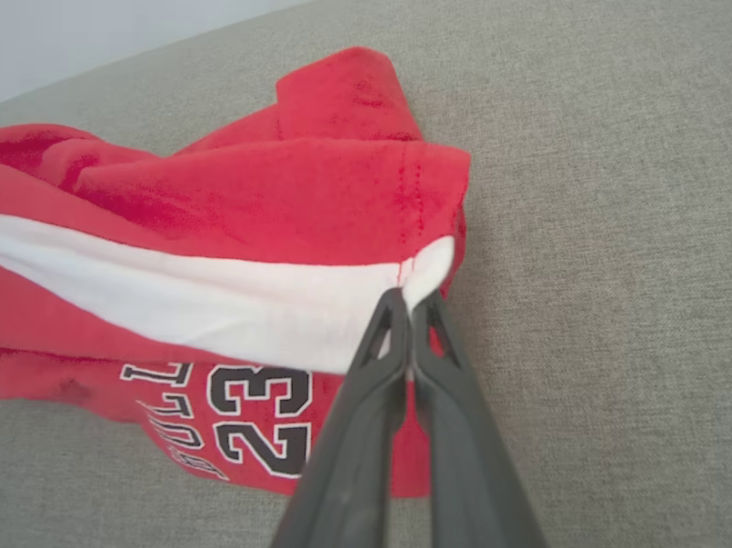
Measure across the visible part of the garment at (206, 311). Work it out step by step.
True span ≈ 12.6 cm
Endpoints: (171, 155), (245, 483)
Apparent span = √((245 - 171)² + (483 - 155)²) = 336 px
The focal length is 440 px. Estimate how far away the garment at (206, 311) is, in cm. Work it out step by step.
Distance = focal length × true span / apparent span = 440 × 12.6 / 336 = 16.5 cm
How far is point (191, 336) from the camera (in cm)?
15.5
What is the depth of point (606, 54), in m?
0.210
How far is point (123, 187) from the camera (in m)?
0.175
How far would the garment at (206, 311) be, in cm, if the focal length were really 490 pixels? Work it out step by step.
Distance = focal length × true span / apparent span = 490 × 12.6 / 336 = 18.4 cm
